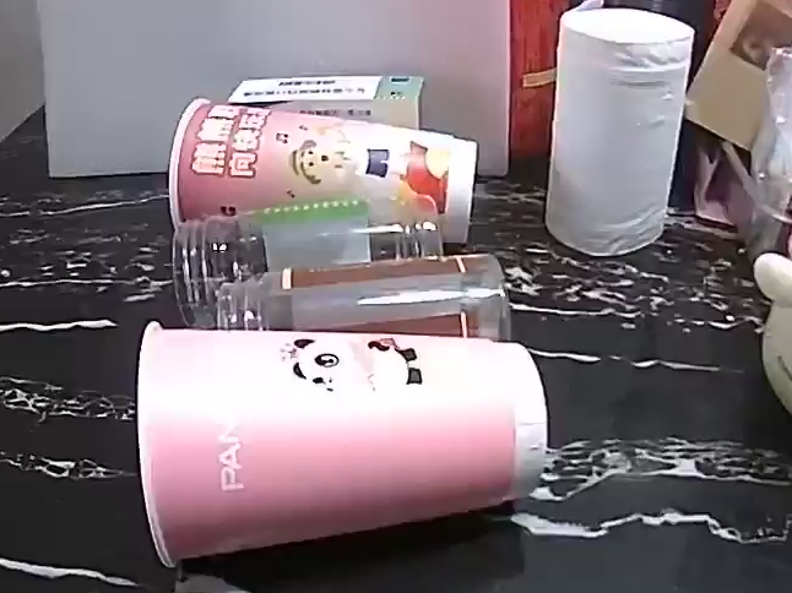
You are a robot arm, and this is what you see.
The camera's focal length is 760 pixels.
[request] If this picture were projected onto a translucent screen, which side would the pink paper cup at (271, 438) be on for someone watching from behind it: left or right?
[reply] Right.
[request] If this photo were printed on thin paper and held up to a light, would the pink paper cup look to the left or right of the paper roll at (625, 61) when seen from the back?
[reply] Right.
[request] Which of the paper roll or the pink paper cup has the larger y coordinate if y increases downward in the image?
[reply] The pink paper cup.
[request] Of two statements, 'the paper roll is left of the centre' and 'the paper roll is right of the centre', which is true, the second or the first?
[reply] The second.
